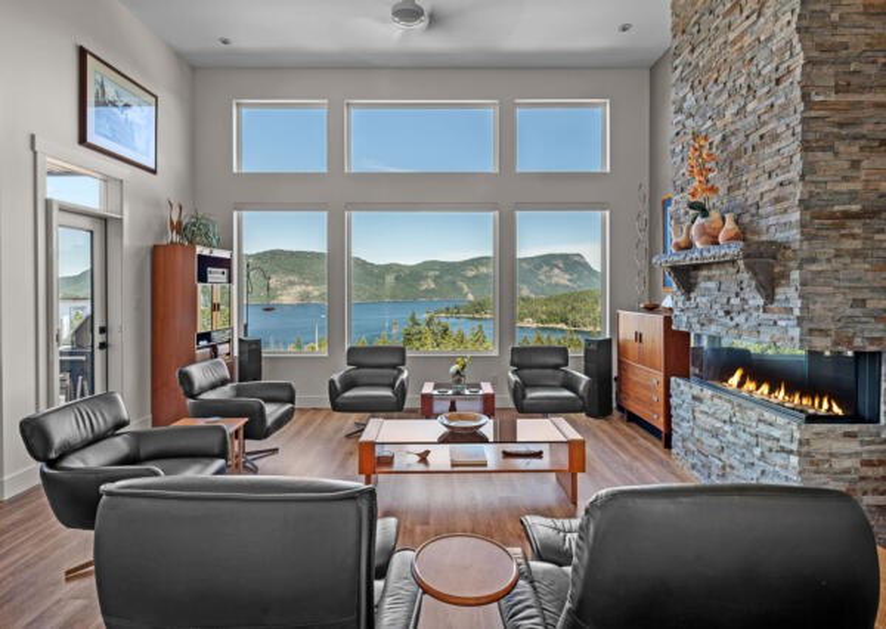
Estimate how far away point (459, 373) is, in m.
4.867
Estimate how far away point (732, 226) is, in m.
3.102
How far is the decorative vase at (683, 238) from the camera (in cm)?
369.3
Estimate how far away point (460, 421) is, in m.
3.603
